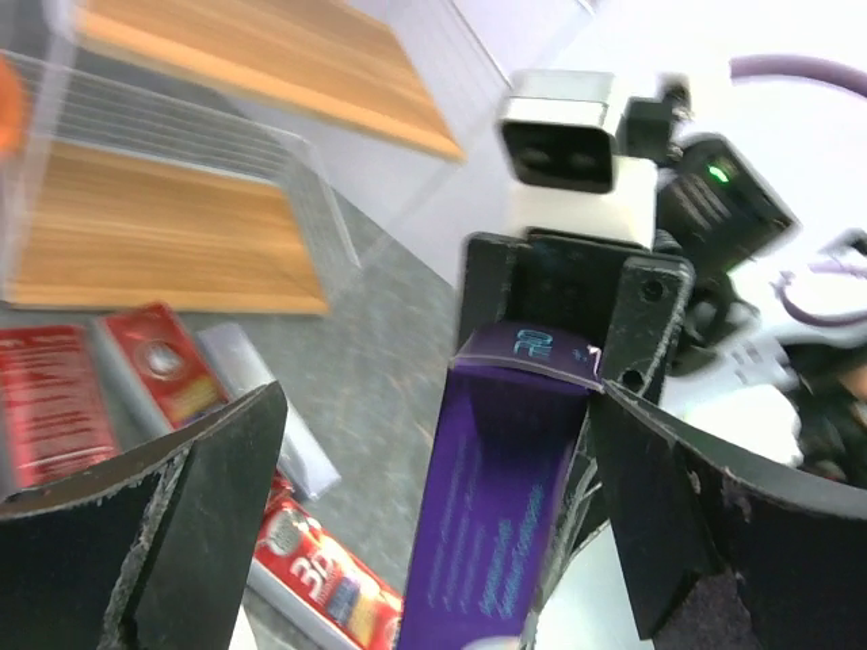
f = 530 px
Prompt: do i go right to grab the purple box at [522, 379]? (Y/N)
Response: Y

